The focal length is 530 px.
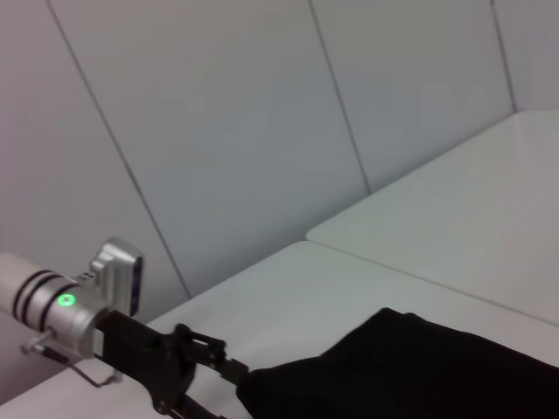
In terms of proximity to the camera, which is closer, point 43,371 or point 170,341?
point 170,341

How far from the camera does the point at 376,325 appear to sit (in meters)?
0.588

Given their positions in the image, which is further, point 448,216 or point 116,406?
point 448,216

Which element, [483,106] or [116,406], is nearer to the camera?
[116,406]

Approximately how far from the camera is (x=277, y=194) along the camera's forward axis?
945 millimetres

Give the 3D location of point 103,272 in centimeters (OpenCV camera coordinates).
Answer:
(-19.4, 6.6, 57.1)

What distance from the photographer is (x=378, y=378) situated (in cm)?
50.7

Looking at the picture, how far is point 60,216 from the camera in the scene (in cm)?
80.5

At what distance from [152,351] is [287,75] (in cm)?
58.1

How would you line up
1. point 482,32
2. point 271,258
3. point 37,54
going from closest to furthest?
point 37,54 < point 271,258 < point 482,32

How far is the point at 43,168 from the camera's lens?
2.564 feet

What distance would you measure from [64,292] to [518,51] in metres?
0.956

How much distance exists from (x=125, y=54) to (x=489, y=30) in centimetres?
71.1

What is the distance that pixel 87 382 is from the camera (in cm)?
70.3

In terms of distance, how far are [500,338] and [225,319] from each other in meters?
0.369

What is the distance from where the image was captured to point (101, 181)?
818 millimetres

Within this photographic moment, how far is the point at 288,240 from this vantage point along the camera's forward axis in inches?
38.13

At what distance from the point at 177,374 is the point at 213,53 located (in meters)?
0.552

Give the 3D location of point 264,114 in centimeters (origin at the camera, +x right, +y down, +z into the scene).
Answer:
(-3.5, -16.5, 90.5)

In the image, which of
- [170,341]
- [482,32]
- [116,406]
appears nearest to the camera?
[170,341]

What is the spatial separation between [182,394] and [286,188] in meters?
0.530

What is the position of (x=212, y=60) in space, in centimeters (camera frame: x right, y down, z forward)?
(-11.5, -24.1, 85.0)

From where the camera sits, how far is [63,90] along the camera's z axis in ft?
2.528
